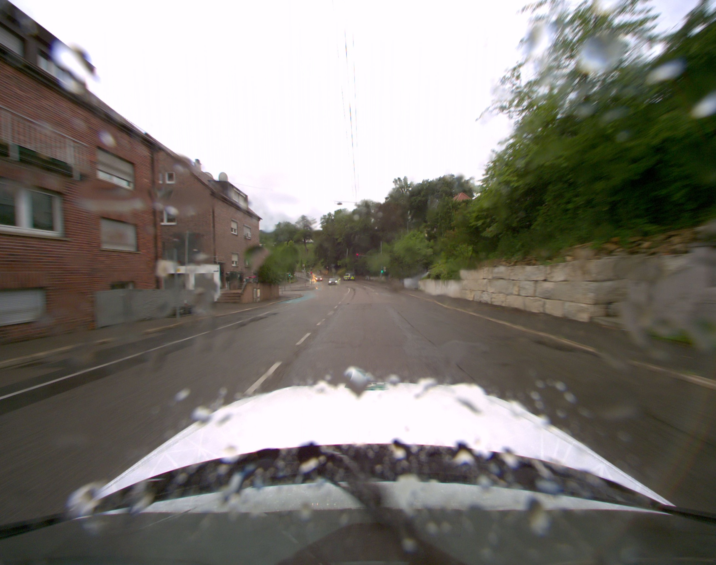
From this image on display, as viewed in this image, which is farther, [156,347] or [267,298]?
[267,298]

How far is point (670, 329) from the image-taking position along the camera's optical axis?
5.94 metres

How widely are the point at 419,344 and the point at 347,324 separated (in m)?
3.61

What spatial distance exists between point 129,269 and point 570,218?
1946 centimetres

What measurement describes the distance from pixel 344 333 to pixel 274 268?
62.0 ft

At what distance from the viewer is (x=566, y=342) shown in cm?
637

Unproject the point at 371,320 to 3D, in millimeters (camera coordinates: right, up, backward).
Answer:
(329, -1509, -10189)

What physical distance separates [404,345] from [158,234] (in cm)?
1486

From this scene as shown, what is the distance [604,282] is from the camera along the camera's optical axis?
829 cm

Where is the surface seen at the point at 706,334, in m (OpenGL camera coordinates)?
(7.04, -1.08, -5.49)

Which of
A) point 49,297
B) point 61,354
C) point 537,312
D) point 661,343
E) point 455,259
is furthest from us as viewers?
point 455,259

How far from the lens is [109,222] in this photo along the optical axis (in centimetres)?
1166

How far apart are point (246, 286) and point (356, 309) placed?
10.3 meters

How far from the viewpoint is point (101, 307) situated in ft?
29.9

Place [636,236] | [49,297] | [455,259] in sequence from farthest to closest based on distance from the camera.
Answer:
[455,259], [636,236], [49,297]

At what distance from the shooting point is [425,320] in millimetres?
10106

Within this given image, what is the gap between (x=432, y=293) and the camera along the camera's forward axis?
25.5 meters

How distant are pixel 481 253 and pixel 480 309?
6.91 metres

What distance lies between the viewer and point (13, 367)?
539 cm

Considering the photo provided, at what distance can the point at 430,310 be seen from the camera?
44.1 ft

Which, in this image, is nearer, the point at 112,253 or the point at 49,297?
the point at 49,297

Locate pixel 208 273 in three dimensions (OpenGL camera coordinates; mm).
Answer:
(-10890, 530, -18929)

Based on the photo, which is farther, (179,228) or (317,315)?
(179,228)
